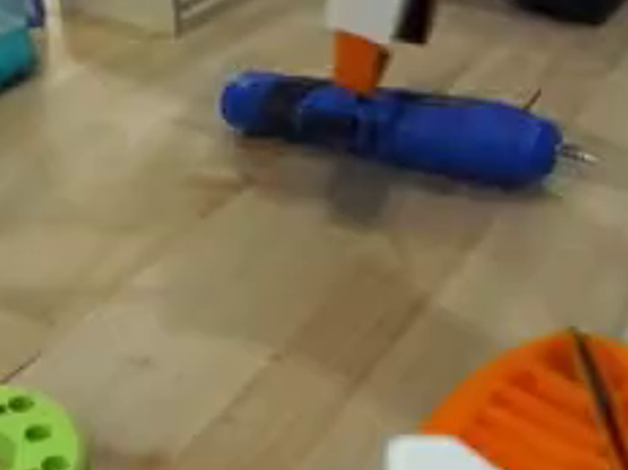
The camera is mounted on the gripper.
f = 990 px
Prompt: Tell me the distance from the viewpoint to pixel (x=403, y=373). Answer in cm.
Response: Somewhere near 43.9 centimeters.

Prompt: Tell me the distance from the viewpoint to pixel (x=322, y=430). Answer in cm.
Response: Somewhere near 40.7 centimeters.

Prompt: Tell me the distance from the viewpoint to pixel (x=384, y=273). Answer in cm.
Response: Somewhere near 50.7 centimeters.

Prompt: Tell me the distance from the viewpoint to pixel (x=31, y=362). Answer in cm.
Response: Somewhere near 44.3 centimeters.

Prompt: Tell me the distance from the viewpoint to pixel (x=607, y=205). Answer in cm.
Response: Somewhere near 57.1 centimeters.

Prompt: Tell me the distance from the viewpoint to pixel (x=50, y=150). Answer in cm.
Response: Somewhere near 61.1 centimeters.

